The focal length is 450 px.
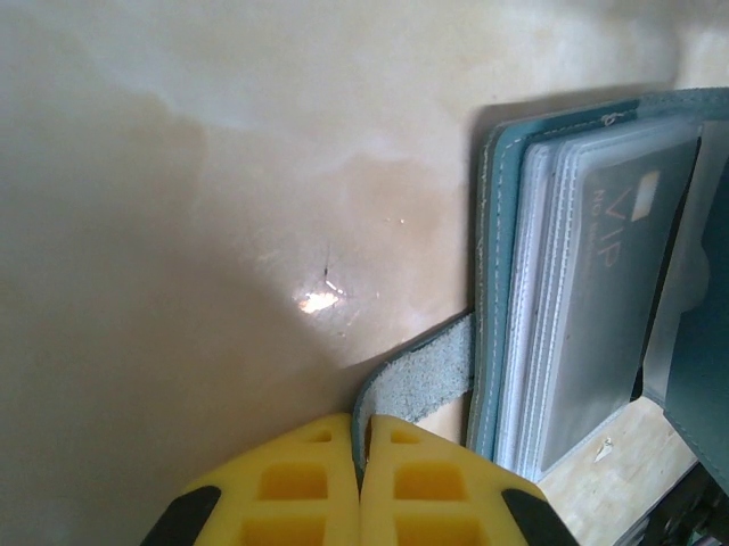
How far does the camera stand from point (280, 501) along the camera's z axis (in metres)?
0.06

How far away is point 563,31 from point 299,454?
99 mm

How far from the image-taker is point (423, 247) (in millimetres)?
90

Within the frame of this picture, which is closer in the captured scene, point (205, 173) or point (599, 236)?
point (205, 173)

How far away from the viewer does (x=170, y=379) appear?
0.07 meters

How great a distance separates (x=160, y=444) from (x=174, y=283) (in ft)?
0.09

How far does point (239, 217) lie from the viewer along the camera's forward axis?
6.6 centimetres

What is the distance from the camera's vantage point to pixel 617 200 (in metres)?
0.09

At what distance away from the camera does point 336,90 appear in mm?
68

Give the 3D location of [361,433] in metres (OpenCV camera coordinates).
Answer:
(0.001, 0.029, 0.083)

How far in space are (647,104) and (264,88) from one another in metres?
0.09

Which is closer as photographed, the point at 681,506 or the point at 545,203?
the point at 545,203

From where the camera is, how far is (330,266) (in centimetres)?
7.8

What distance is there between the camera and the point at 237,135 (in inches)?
2.43

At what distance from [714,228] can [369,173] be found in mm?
90

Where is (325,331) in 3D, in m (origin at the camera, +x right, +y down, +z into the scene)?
(-0.006, 0.010, 0.082)

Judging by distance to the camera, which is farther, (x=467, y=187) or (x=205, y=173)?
(x=467, y=187)
